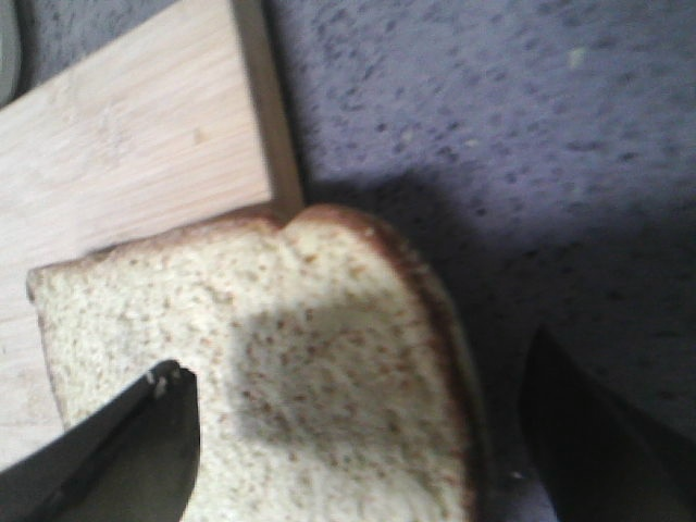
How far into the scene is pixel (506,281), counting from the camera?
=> 14.1 cm.
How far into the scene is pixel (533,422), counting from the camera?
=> 10.8 cm.
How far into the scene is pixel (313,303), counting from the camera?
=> 13.0 cm.
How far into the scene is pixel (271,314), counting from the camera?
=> 13.6 cm.
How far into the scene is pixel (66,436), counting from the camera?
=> 8.4 cm.
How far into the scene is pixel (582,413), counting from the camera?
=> 8.8 cm.
